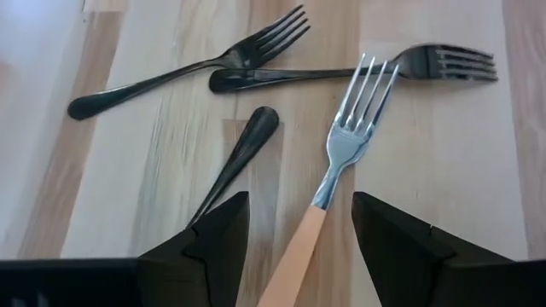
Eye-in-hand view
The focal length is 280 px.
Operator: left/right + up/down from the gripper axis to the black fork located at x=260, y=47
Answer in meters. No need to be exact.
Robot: 0.02 meters to the left, 0.06 meters up.
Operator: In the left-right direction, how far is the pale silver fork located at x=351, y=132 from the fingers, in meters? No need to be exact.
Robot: 0.03 meters to the right.
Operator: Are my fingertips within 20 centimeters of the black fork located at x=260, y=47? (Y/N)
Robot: Y.
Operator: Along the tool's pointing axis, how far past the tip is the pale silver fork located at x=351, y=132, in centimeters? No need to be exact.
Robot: About 6 centimeters.
